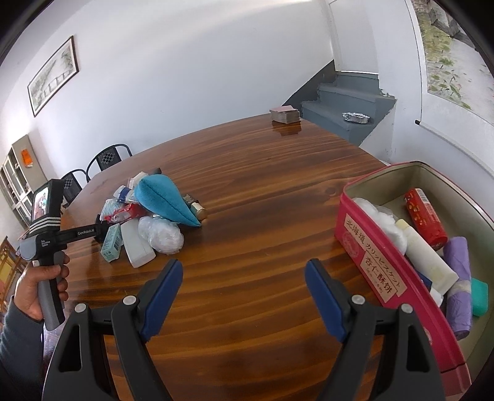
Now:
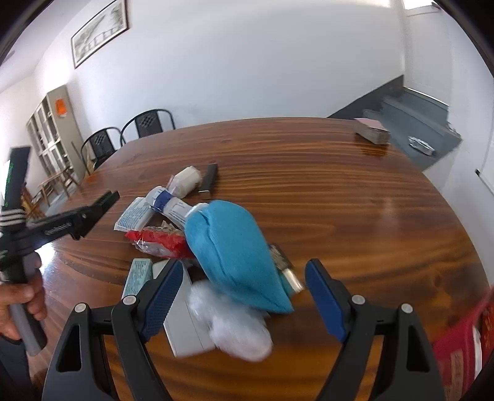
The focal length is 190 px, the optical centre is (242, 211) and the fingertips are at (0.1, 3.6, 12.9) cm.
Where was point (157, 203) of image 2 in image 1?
[121, 196]
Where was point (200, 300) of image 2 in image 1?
[142, 223]
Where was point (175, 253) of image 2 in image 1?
[132, 213]
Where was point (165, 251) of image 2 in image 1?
[127, 216]
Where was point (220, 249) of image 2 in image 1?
[151, 193]
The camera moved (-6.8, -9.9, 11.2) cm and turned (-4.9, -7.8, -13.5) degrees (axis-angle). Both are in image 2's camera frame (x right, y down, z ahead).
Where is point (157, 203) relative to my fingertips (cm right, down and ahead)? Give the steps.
In image 1: (121, 196)
Lens distortion: too large to triangulate
Depth ≈ 24.0 cm
Right of the camera ≈ -11.6 cm
Down from the camera ≈ -1.0 cm
From the fingertips = (right, down, depth) - fingertips = (-11.6, -1.0, 24.0) - (0.1, 3.6, 12.9) = (-11.7, -4.6, 11.1) cm
Is that point where the fingertips would close? no
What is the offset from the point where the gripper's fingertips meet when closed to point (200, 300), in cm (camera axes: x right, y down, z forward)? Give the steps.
In image 1: (142, 223)
Lens distortion: too large to triangulate
Depth ≈ 12.9 cm
Right of the camera ≈ -3.2 cm
Down from the camera ≈ 6.7 cm
From the fingertips = (right, down, depth) - fingertips = (-3.2, 6.7, 12.9) - (0.1, 3.6, 12.9) = (-3.3, 3.1, 0.0) cm
Is that point where the fingertips would close? no
